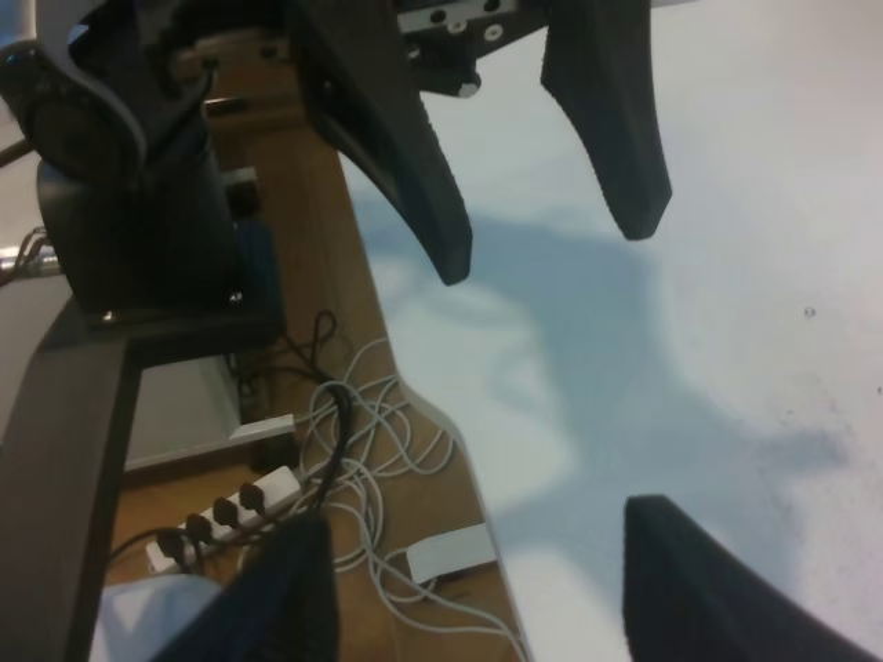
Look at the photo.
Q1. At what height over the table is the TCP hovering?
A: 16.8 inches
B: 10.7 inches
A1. B

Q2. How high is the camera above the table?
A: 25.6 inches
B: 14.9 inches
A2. B

